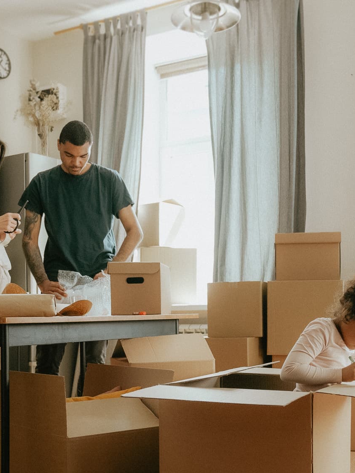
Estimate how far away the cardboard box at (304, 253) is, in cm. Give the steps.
Opposite edges: (275, 256), (340, 256)
Physical span ~ 31.5 cm
Span in pixels = 340 - 275 = 65 px
Focal length ~ 630 px
Distance = focal length * physical span / span in pixels = 630 * 31.5 / 65 = 305.3 cm
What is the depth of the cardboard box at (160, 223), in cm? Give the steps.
Opposite edges: (166, 200), (166, 246)
Physical span ~ 28.5 cm
Span in pixels = 246 - 200 = 46 px
Distance = focal length * physical span / span in pixels = 630 * 28.5 / 46 = 390.3 cm
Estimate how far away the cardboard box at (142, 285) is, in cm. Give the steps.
Opposite edges: (110, 288), (169, 288)
Physical span ~ 22.6 cm
Span in pixels = 169 - 110 = 59 px
Distance = focal length * physical span / span in pixels = 630 * 22.6 / 59 = 241.3 cm
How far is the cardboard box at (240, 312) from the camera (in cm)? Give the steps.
Opposite edges: (207, 309), (265, 309)
Physical span ~ 28.8 cm
Span in pixels = 265 - 207 = 58 px
Distance = focal length * physical span / span in pixels = 630 * 28.8 / 58 = 312.8 cm
